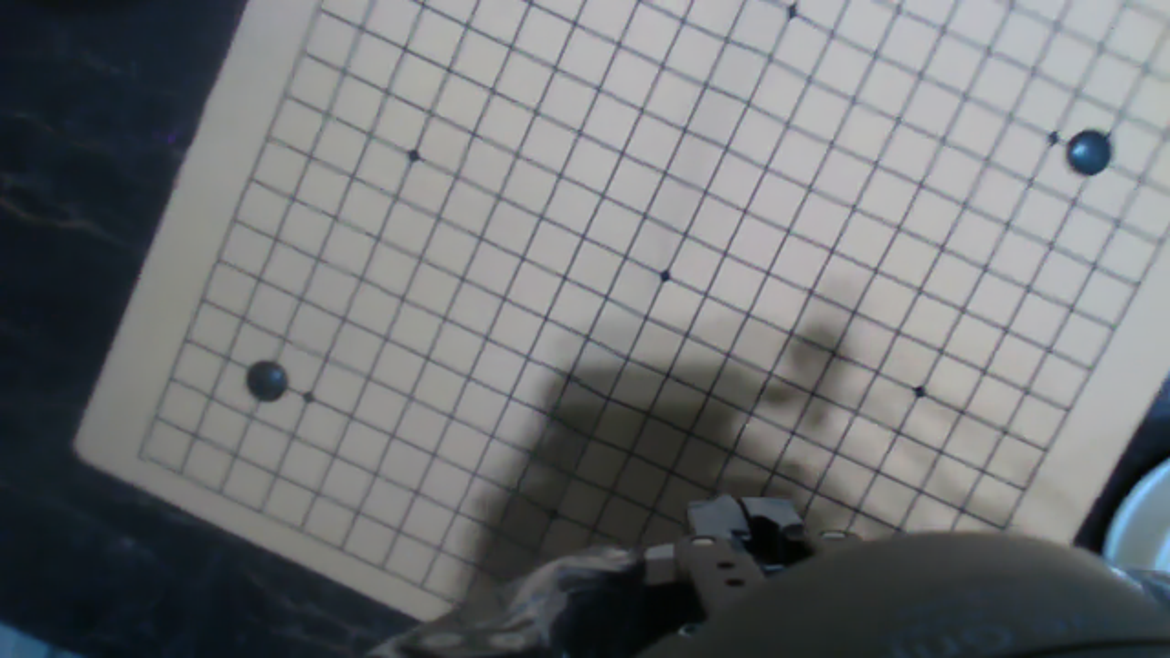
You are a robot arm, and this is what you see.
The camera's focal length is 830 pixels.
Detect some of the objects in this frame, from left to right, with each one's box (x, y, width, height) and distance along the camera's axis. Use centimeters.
1. black go stone: [247, 360, 42, 42]; 43.3 cm
2. black go stone: [1066, 130, 46, 45]; 39.8 cm

